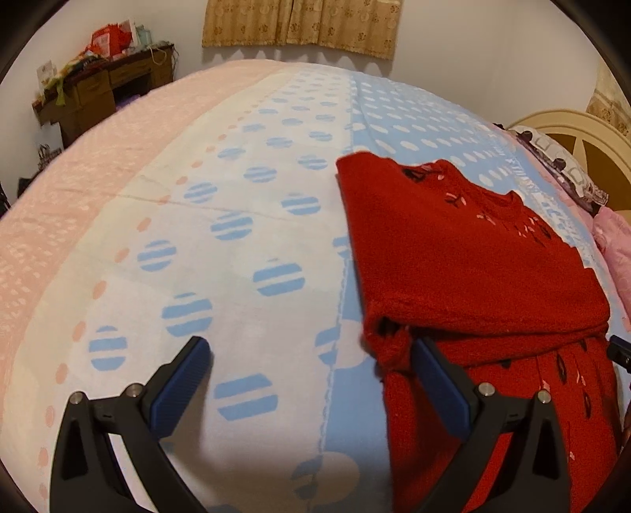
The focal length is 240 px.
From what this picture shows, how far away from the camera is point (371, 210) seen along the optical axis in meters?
0.161

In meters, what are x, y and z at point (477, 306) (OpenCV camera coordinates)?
(0.099, 0.021, 0.115)

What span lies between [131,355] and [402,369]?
0.481ft

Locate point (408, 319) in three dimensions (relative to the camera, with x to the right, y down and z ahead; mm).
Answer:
(50, 25, 112)

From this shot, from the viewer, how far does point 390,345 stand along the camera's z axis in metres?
0.114

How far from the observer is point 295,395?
0.106 m

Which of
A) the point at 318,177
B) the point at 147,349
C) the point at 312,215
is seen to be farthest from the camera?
the point at 318,177

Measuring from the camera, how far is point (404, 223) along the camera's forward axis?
0.148 meters

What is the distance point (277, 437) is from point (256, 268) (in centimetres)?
9.9

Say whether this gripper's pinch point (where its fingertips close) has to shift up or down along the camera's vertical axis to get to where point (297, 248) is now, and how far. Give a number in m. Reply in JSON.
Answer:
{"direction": "up", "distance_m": 0.049}

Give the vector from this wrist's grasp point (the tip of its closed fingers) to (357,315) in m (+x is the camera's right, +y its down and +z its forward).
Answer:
(0.029, -0.008, 0.007)

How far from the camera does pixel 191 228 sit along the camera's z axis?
0.163 metres

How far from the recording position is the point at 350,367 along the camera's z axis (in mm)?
118

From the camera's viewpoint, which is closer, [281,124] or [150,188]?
[150,188]

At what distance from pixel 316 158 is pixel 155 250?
0.185 meters

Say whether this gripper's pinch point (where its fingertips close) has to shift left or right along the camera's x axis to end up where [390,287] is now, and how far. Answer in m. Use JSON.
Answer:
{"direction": "right", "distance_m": 0.044}

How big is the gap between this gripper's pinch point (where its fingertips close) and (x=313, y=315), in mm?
10

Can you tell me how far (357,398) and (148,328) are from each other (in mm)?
120

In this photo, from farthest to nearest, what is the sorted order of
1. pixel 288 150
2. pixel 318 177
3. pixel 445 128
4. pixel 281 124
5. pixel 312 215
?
pixel 445 128 → pixel 281 124 → pixel 288 150 → pixel 318 177 → pixel 312 215

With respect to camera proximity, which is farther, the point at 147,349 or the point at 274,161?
the point at 274,161

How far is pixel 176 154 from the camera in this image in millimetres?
225

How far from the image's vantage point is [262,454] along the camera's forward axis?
8.5 centimetres

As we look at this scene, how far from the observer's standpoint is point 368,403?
10.6cm

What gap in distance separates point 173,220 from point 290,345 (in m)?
0.131

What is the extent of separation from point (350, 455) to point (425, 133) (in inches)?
19.15

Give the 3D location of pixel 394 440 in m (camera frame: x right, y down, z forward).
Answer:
(0.043, 0.085, 0.092)

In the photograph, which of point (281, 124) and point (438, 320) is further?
point (281, 124)
